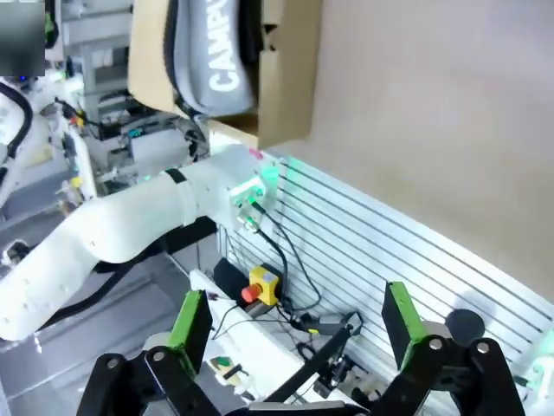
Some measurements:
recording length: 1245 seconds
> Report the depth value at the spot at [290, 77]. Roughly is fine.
Looks like 31 cm.
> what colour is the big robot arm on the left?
white
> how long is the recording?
1245 seconds
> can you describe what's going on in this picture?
it's a view down past a black gripper with green-lined fingers, in what looks like a robotics workspace. a robot arm reaches in from the left over a ridged metal surface, with an open cardboard box holding a grey item with lettering near the top. there are cables, a stop button and cluttered equipment around, and a plain bare surface on the right.
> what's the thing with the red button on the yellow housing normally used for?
stopping a machine in an emergency
